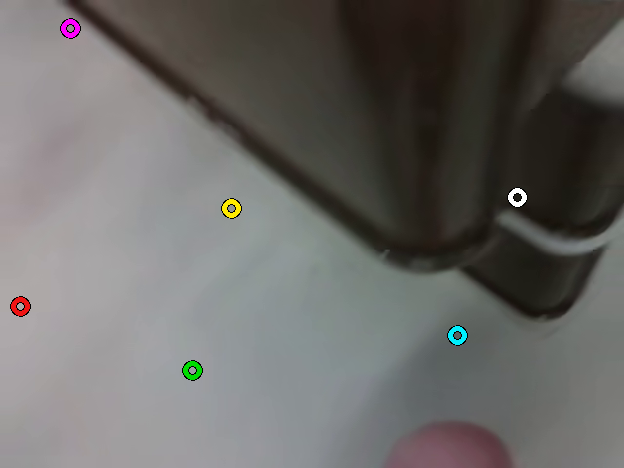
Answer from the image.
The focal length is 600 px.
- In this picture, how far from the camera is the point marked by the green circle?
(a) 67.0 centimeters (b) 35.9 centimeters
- b
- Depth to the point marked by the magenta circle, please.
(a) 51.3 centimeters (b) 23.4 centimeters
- a
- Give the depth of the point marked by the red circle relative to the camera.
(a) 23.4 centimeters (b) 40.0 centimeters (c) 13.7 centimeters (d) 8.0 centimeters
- b
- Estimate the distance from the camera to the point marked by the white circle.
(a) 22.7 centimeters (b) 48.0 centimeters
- a
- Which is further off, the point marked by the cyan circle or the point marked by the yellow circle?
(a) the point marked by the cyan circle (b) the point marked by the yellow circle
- b
